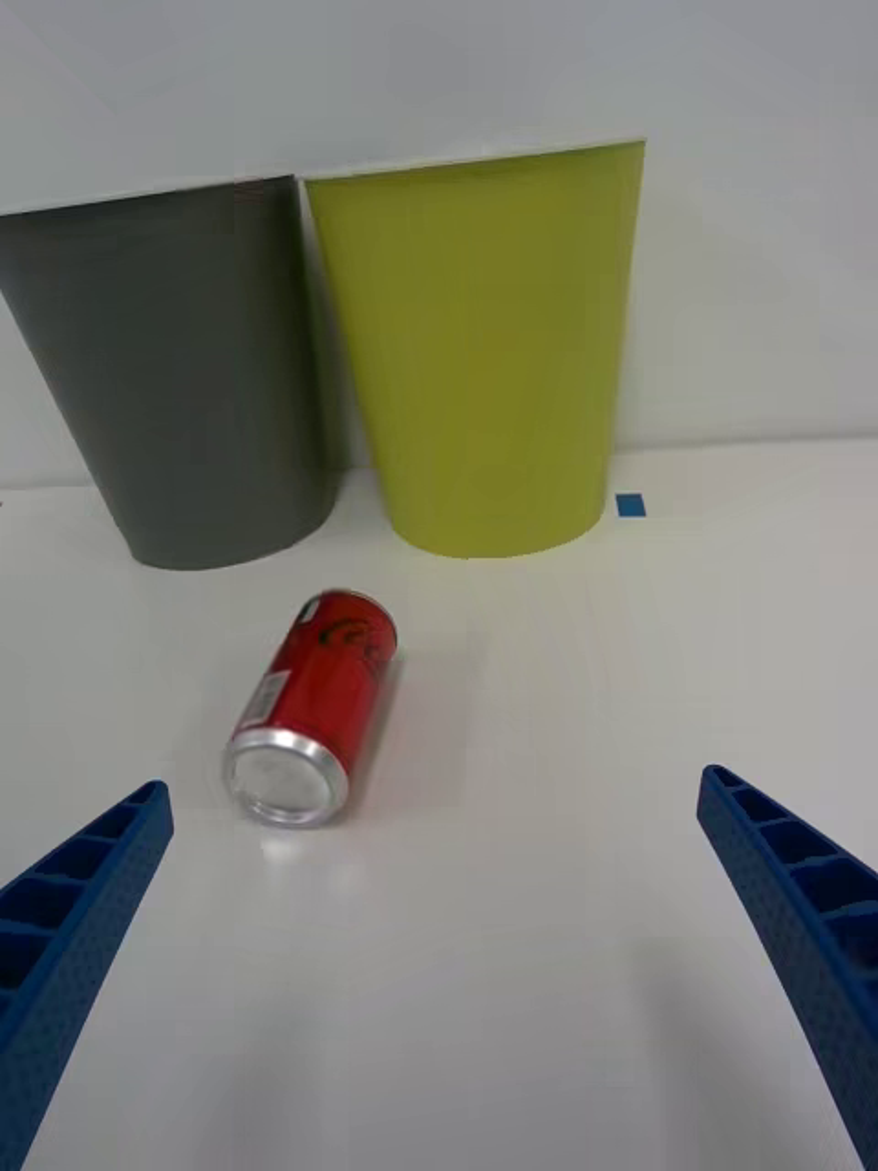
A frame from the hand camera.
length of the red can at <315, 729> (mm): 113
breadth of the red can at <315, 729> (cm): 5.2
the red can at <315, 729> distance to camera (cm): 27.8
